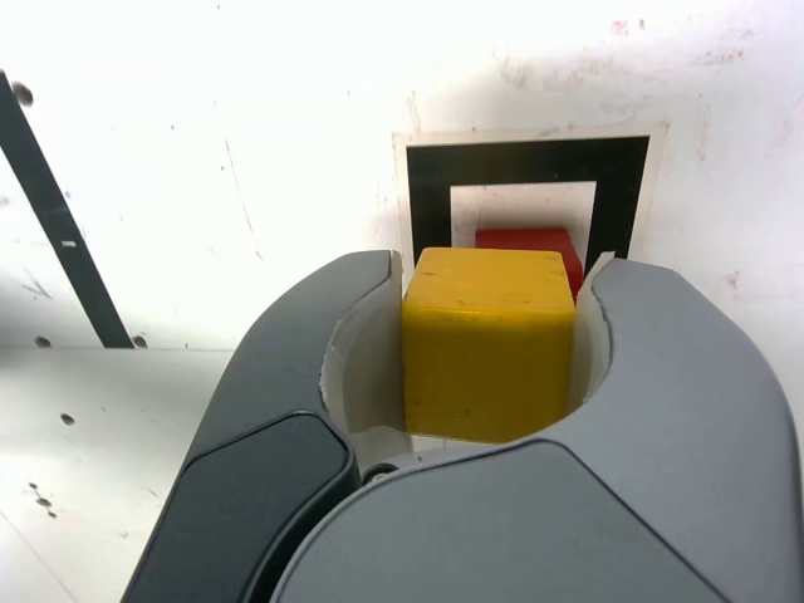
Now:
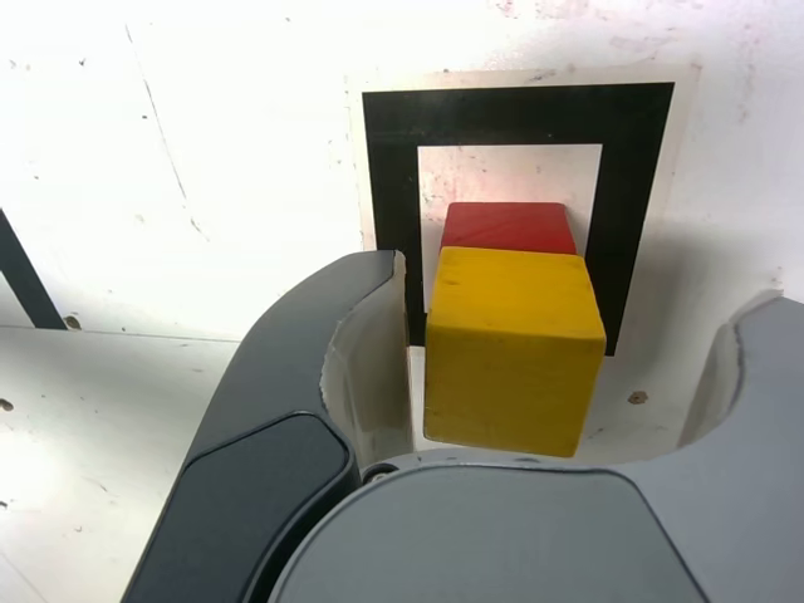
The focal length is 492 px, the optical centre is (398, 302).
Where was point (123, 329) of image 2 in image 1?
[186, 345]
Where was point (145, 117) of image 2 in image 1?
[222, 168]
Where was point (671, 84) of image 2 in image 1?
[647, 137]
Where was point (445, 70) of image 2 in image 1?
[473, 129]
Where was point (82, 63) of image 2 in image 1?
[173, 128]
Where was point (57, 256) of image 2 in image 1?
[131, 285]
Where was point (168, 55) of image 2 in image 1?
[246, 120]
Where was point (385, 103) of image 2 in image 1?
[424, 154]
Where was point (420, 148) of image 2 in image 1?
[452, 188]
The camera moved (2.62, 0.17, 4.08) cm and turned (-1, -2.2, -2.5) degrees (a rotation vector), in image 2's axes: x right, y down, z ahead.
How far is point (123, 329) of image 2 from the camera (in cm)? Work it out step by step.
Match in image 1: (186, 345)
Lens distortion: small
Without the rotation = (186, 345) rotated by (1, 2.2, 2.5) degrees = (207, 327)
Shift in x = 207 - 123 = 84 px
Pixels from centre = 207 - 398 = -191 px
Depth = (focal length * move right - pixels from centre * move ahead) / shift = (492 * 2.62 - (-191) * 4.08) / 84 = (1289.04 - (-779.28)) / 84 = 2068.32 / 84 = 24.6 cm
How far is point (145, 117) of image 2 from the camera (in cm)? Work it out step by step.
Match in image 1: (222, 168)
Lens distortion: small
Without the rotation = (222, 168) rotated by (1, 2.2, 2.5) degrees = (248, 153)
Shift in x = 248 - 145 = 103 px
Pixels from centre = 248 - 398 = -150 px
Depth = (focal length * move right - pixels from centre * move ahead) / shift = (492 * 2.62 - (-150) * 4.08) / 103 = (1289.04 - (-612)) / 103 = 1901.04 / 103 = 18.5 cm
